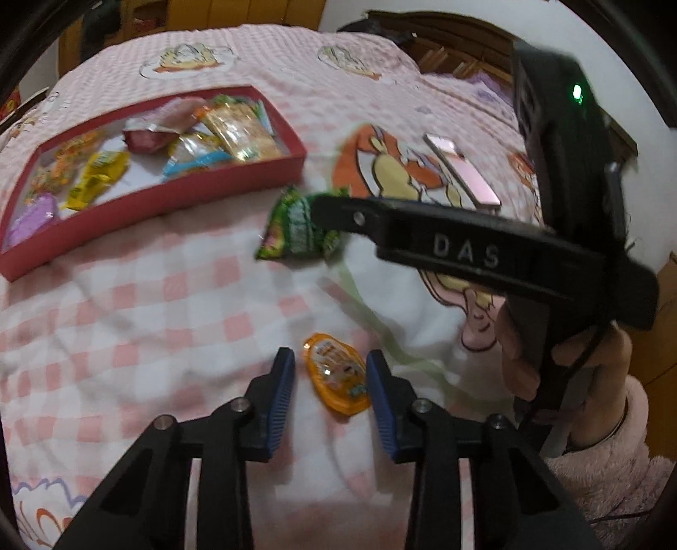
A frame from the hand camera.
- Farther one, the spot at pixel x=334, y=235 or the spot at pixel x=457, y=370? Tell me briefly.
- Looks like the spot at pixel x=334, y=235.
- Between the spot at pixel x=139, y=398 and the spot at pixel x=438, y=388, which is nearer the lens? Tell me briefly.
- The spot at pixel x=139, y=398, it seems.
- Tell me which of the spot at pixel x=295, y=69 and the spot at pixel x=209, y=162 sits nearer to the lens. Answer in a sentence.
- It's the spot at pixel x=209, y=162.
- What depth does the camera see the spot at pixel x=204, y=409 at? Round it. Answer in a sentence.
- I'd estimate 10 centimetres.
